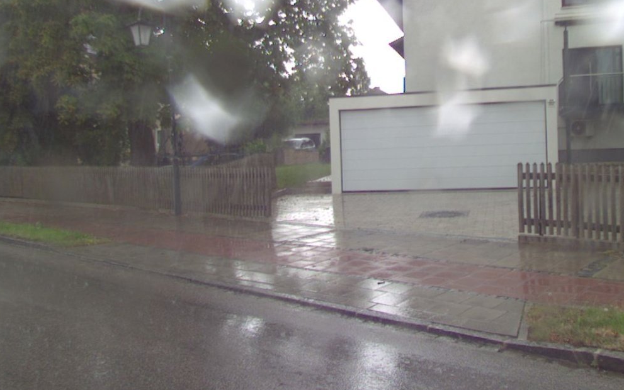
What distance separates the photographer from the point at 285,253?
923 centimetres

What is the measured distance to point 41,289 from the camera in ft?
73.2

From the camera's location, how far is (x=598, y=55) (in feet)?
67.8

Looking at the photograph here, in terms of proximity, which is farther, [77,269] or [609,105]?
[609,105]

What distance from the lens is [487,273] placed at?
16301 mm

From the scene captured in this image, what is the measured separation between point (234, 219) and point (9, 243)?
163 inches

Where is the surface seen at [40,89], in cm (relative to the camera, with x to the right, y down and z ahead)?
(-837, -322, 2004)

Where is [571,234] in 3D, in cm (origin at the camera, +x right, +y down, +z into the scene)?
(353, 52, 834)

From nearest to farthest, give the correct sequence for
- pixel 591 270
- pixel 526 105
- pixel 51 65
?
pixel 591 270, pixel 526 105, pixel 51 65

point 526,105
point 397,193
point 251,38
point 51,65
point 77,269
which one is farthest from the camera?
point 251,38

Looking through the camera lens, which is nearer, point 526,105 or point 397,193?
point 526,105

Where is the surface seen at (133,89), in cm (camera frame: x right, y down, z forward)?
(-500, -292, 1805)

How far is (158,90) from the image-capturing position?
1819 cm

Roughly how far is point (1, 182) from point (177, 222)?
10439 mm

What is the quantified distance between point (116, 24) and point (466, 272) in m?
12.1

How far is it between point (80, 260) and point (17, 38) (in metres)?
12.4

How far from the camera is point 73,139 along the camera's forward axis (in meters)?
22.7

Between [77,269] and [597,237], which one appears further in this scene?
[77,269]

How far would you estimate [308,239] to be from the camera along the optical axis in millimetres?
10346

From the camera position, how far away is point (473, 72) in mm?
21767

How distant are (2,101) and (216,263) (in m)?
15.6

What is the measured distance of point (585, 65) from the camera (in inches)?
818

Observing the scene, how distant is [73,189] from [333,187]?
732 centimetres
